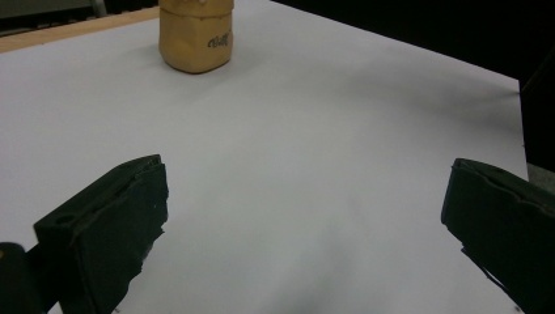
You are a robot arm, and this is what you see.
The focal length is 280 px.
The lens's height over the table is one hundred fifty-four millimetres.
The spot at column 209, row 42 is thirty-five millimetres above the table.
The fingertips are seventy-five millimetres off the table.
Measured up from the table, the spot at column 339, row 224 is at zero millimetres.
